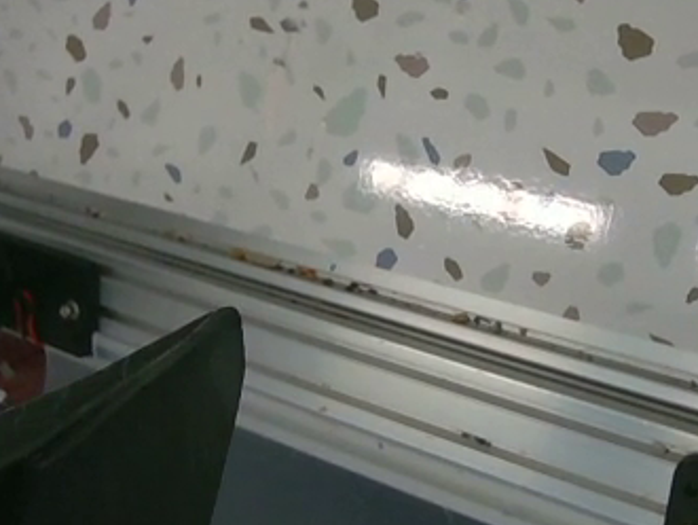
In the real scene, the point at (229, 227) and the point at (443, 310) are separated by sixteen centimetres, point to point.
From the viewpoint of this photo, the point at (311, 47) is forty-eight centimetres away.
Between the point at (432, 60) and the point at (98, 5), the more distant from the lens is the point at (98, 5).
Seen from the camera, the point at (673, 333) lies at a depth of thirty-nine centimetres.
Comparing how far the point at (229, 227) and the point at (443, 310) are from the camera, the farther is the point at (229, 227).
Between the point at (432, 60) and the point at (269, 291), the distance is eighteen centimetres.
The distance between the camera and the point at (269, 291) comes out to fifty-three centimetres.
